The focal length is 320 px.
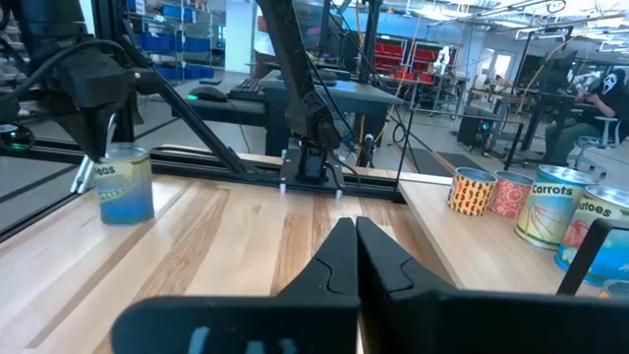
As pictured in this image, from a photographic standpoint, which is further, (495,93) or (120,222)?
(495,93)

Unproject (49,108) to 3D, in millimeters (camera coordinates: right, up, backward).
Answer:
(-283, 74, -331)

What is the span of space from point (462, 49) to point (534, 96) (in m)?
1.029

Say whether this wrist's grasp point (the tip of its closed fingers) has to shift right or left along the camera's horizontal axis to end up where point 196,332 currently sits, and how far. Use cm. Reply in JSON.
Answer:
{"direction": "left", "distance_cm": 2.4}

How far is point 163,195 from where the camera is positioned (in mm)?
531

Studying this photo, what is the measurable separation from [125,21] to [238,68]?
12.702 feet

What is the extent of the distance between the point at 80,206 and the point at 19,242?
97 mm

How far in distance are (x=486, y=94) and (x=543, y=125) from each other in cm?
79.2

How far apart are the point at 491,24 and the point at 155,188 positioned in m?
4.230

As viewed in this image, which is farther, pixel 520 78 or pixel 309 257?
pixel 520 78

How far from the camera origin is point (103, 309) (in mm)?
301

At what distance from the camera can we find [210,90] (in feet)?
3.314

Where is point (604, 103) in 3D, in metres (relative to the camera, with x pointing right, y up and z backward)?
(3.204, 0.836, -3.501)

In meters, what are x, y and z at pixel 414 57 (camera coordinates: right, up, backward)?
(1.157, 1.448, -3.780)

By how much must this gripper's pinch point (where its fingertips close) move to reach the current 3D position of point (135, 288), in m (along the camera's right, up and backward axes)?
(-0.202, -0.097, -0.221)

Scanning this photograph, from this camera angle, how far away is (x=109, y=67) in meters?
0.320

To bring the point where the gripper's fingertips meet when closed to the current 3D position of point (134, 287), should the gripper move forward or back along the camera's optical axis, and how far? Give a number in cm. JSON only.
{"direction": "forward", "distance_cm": 22.2}

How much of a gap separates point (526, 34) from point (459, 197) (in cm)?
414.7

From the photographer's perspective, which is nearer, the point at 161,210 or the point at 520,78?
the point at 161,210

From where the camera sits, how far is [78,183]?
505 millimetres

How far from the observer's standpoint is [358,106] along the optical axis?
105.7 cm

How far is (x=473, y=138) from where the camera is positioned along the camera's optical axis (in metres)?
4.026

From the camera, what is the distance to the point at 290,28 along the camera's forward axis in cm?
47.8

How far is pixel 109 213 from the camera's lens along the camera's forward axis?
0.424m

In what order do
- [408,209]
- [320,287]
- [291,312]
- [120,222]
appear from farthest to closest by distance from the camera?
[408,209] > [120,222] > [320,287] > [291,312]

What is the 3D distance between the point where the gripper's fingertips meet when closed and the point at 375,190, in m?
0.522

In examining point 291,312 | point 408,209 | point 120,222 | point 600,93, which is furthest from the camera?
point 600,93
